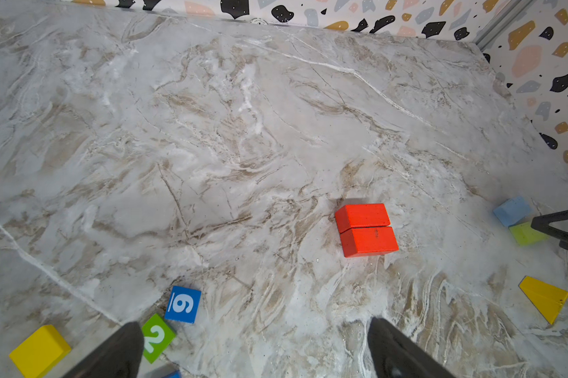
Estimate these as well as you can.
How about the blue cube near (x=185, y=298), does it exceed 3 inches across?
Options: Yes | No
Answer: No
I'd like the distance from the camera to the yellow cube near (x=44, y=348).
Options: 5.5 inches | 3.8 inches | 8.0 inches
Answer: 8.0 inches
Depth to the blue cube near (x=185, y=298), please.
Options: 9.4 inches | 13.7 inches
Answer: 9.4 inches
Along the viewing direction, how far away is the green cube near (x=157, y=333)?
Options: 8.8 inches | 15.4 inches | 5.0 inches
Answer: 8.8 inches
